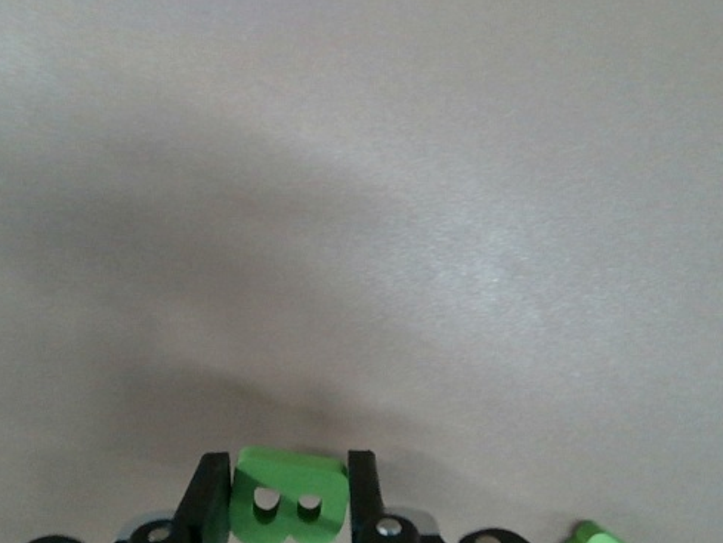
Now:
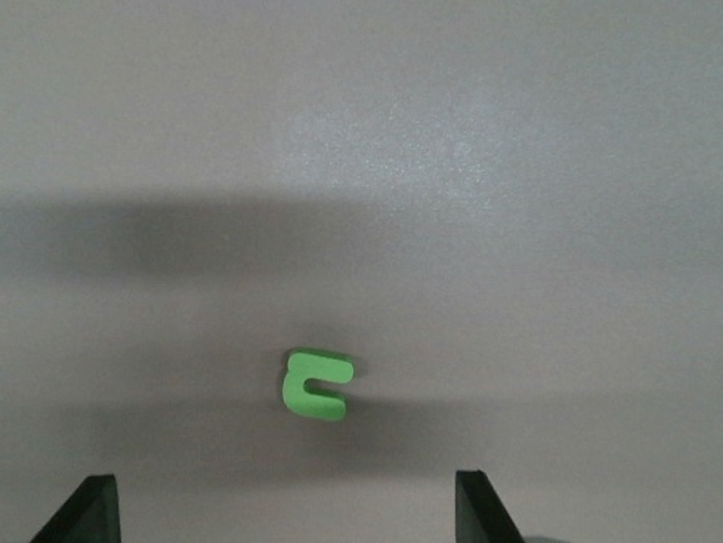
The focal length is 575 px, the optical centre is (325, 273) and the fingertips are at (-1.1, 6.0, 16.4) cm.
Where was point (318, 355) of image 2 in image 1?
out of view
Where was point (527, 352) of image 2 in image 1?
out of view
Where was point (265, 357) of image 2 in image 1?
[551, 517]
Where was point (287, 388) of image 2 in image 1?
out of view
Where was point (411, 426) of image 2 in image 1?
out of view
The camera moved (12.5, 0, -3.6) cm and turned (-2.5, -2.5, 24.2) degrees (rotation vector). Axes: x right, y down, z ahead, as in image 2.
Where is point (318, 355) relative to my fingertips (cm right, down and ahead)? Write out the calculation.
Match in image 1: out of view, so can't triangulate
Estimated depth ≈ 20.7 cm
Right of the camera = (x − centre x) × depth / focal length = (318 − 325) × 20.7 / 575 = -0.3 cm
Down from the camera = (y − centre y) × depth / focal length = (355 − 273) × 20.7 / 575 = 3.0 cm
Offset = (right, down, depth) − fingertips = (-0.3, 3.0, 20.7) − (-1.1, 6.0, 16.4) = (0.8, -3.0, 4.3) cm
If I closed now, would that point be between the fingertips? no
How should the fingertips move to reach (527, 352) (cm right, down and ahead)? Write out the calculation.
Match in image 1: out of view, so can't triangulate
Estimated depth ≈ 21.4 cm
Right of the camera = (x − centre x) × depth / focal length = (527 − 325) × 21.4 / 575 = 7.5 cm
Down from the camera = (y − centre y) × depth / focal length = (352 − 273) × 21.4 / 575 = 2.9 cm
Offset = (right, down, depth) − fingertips = (7.5, 2.9, 21.4) − (-1.1, 6.0, 16.4) = (8.6, -3.1, 5.0) cm
If I closed now, would that point be between the fingertips? no
